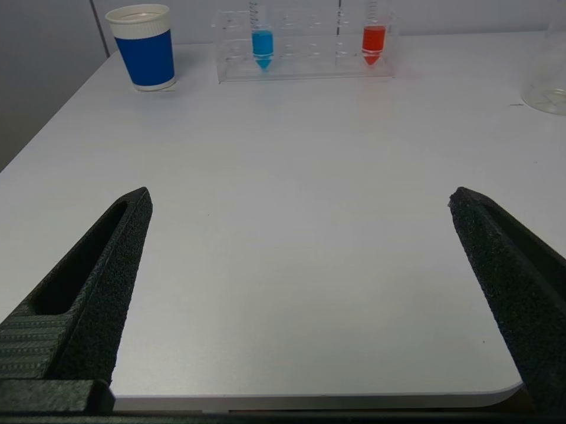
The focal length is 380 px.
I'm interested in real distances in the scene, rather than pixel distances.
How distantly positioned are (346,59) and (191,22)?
0.966 feet

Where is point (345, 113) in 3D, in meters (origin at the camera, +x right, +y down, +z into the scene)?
(0.074, -0.116, 0.450)

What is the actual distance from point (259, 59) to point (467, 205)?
0.469 metres

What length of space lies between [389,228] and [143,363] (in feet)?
0.662

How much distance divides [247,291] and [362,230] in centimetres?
10.5

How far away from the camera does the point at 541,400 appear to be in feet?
0.261

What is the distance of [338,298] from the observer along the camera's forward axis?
0.838 feet

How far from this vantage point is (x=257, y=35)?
50.0 centimetres

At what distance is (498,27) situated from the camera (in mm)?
660

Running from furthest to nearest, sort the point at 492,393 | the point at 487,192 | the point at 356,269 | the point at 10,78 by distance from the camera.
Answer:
the point at 10,78 → the point at 487,192 → the point at 356,269 → the point at 492,393

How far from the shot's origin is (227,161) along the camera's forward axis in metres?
0.379

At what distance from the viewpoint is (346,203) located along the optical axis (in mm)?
328

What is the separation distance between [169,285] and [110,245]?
0.183m

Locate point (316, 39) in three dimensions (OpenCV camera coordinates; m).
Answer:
(0.049, -0.255, 0.558)

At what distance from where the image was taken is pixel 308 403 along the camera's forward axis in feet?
0.695

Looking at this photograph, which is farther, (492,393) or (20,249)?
(20,249)

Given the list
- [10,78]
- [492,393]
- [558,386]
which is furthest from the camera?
[10,78]

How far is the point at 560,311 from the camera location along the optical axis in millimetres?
76

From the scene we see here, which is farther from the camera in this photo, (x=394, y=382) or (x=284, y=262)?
(x=284, y=262)

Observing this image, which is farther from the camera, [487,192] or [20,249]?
[487,192]

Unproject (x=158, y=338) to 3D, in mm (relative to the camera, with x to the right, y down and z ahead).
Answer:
(-77, 79, 235)

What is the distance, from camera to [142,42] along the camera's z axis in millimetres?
466

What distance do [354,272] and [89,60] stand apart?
68.0 centimetres
